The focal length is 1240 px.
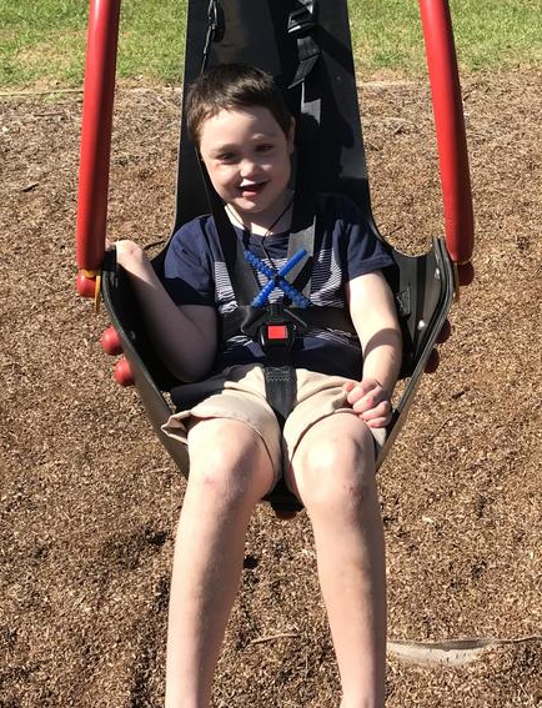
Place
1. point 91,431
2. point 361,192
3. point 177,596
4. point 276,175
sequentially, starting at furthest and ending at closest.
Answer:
point 91,431, point 361,192, point 276,175, point 177,596

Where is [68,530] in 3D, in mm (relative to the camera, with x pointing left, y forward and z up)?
(555, 3397, -481)

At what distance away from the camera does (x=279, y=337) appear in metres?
2.52

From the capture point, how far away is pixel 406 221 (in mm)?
5035

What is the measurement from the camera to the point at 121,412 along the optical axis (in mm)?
3947

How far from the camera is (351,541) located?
2.04m

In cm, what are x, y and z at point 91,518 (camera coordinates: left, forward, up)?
(50, 344, -46)

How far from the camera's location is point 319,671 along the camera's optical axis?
2909mm

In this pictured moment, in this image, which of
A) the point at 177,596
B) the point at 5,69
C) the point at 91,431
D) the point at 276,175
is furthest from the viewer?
the point at 5,69

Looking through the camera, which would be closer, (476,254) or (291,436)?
(291,436)

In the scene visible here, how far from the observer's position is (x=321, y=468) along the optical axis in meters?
2.09

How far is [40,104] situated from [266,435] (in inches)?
190

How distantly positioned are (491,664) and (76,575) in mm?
1071

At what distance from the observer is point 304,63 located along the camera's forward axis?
2.98 metres

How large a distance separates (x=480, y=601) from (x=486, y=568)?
5.1 inches

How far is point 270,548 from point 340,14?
55.0 inches

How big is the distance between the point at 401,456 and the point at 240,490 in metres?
1.65

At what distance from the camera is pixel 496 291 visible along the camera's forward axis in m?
4.56

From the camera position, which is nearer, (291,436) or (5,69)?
(291,436)

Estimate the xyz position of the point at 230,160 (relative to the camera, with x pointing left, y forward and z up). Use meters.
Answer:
(0.08, 2.52, 0.40)

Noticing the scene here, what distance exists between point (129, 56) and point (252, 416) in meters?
5.54

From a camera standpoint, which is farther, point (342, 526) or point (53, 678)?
point (53, 678)

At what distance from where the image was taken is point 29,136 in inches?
242
